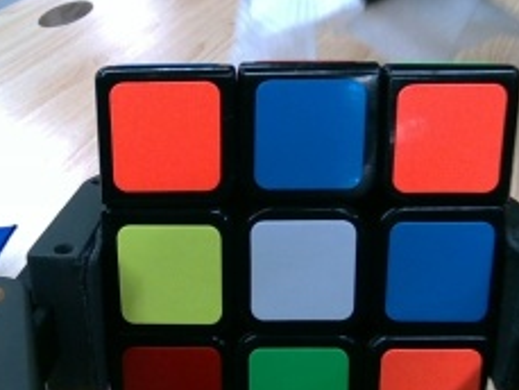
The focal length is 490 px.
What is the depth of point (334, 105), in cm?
7.2
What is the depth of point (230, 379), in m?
0.081
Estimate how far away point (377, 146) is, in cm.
7.4
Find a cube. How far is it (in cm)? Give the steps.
Position in the image: (307, 252)
Endpoints: (101, 249), (502, 254)
Span in pixels = √((502 − 101)² + (254 − 249)²) = 401 px
Actual span ≈ 6.3 cm
Distance from the camera = focal length × actual span / span in pixels = 490 × 6.3 / 401 = 7.7 cm
